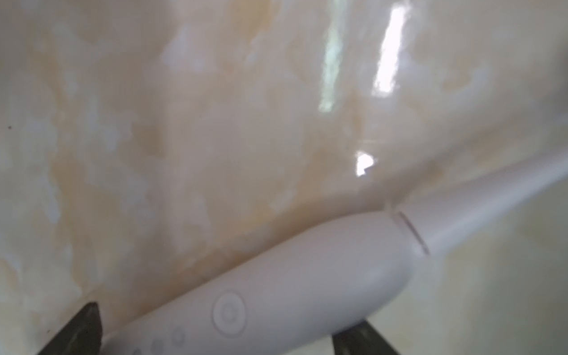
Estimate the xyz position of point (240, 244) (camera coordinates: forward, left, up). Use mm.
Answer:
(95, 14, -19)

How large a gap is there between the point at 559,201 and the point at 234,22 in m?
0.096

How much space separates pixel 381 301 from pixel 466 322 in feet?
0.159

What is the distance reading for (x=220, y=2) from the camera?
0.228 feet

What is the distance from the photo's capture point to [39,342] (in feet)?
0.345

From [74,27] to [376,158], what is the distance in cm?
8.8

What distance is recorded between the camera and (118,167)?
8.2 cm

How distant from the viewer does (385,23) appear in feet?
0.250

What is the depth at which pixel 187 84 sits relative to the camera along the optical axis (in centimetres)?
7.6

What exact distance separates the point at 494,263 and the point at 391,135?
1.95 inches

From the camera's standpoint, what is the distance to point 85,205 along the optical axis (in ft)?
0.282

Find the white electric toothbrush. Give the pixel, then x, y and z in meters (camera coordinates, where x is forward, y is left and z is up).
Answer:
(262, 305), at (0.077, 0.006, -0.029)

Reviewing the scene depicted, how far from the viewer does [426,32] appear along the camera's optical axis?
0.078m

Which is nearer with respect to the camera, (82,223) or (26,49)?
(26,49)

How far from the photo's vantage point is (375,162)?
89 mm

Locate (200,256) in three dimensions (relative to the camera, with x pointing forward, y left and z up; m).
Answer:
(0.096, 0.027, -0.024)

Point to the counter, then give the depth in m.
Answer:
[168,80], 0.075 m
